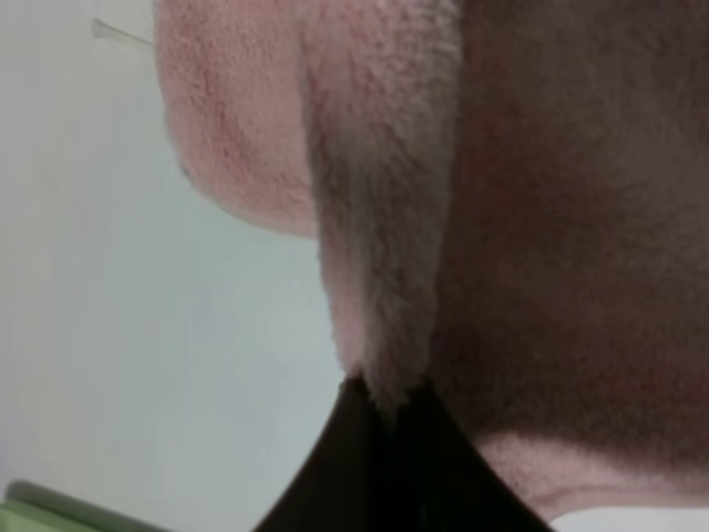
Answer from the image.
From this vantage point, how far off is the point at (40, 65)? About 26.3 cm from the camera.
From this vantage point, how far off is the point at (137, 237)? About 27.2 cm from the camera.
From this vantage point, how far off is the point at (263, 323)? About 25.4 cm from the camera.
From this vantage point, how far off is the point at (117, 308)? About 29.6 cm from the camera.
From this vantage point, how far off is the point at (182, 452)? About 31.0 cm from the camera.
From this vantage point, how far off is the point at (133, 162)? About 25.7 cm from the camera.
